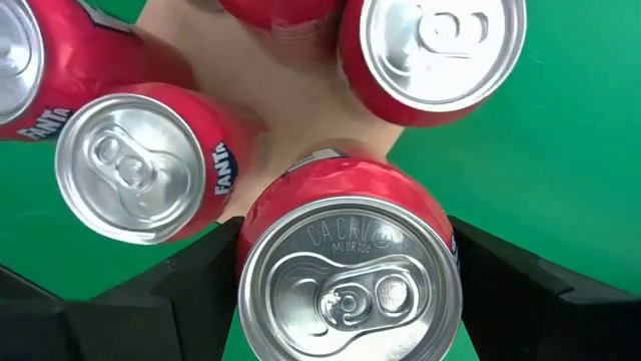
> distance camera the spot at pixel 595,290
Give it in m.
approx. 0.062 m
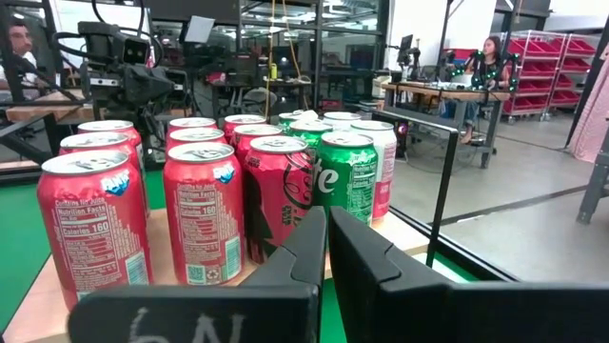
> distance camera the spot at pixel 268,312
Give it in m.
approx. 0.034 m
